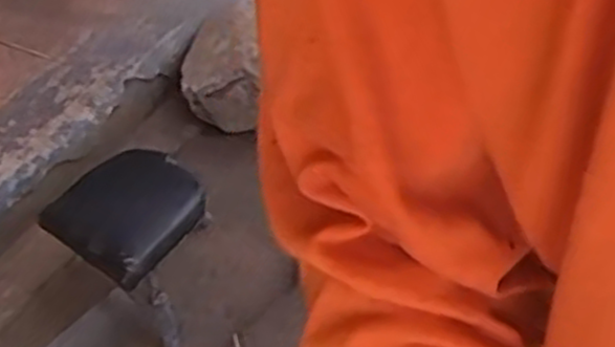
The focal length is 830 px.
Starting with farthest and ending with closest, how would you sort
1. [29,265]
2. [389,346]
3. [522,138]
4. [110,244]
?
[29,265]
[110,244]
[389,346]
[522,138]

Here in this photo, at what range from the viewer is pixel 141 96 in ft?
5.14

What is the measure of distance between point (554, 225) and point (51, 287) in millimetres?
1299

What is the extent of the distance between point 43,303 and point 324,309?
119.0 cm

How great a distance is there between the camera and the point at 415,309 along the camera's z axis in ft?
1.03

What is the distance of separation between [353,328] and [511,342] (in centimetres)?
6.1

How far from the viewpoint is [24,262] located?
143.5 centimetres

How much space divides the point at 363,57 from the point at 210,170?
1.32 m

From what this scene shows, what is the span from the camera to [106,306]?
145.0 centimetres

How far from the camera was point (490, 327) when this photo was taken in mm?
318

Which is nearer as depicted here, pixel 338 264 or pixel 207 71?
pixel 338 264

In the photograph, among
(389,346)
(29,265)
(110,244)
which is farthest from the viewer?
(29,265)

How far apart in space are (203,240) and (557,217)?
1251 mm

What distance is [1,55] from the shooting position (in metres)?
1.60

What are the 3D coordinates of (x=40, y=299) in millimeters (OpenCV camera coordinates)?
(-449, 210, 1421)

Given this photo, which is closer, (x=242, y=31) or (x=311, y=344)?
(x=311, y=344)

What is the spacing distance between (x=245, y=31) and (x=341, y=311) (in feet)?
4.12

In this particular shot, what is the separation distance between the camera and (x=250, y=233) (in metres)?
1.50

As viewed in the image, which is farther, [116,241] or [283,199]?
[116,241]

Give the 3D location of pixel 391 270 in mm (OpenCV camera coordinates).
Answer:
(31, 36, 313)

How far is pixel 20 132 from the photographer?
1467mm

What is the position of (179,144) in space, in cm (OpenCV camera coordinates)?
(-24.8, -5.8, 161.7)

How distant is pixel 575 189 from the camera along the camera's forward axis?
22.5cm
